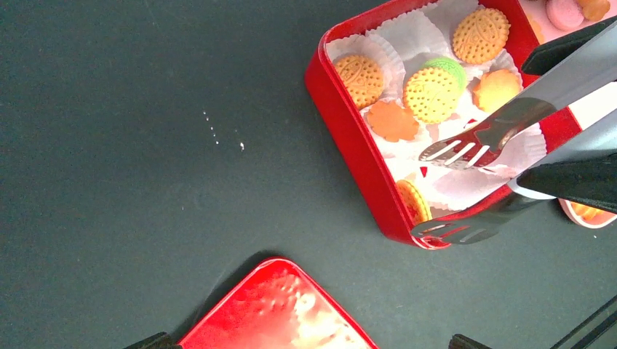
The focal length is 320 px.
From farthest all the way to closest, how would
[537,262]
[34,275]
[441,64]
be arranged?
[537,262] > [441,64] > [34,275]

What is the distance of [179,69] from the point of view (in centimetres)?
25.9

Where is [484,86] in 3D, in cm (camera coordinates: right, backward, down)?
(16.4, -29.6, -8.6)

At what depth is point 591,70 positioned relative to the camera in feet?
0.355

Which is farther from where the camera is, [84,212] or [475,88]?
[475,88]

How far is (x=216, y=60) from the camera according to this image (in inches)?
10.45

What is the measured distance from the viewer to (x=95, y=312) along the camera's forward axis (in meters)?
0.232

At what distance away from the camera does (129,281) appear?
9.39 inches

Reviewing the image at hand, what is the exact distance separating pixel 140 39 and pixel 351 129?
185 millimetres

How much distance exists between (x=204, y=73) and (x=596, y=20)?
417 millimetres

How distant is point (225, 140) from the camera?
0.262 m

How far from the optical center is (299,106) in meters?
0.277

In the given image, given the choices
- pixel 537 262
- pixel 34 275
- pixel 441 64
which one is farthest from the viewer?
pixel 537 262

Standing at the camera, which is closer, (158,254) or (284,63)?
(158,254)

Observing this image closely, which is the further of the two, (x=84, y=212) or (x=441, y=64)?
(x=441, y=64)

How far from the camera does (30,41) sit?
0.780 ft

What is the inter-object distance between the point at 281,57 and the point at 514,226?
0.912 ft

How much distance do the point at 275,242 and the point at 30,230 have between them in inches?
7.03

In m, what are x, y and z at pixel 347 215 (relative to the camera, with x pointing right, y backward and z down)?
(0.032, -0.278, 0.034)

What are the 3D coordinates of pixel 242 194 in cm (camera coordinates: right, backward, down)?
(-5.6, -26.1, 1.4)

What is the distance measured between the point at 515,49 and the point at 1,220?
437 mm

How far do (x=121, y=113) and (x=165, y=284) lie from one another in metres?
0.138

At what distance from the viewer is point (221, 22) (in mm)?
269
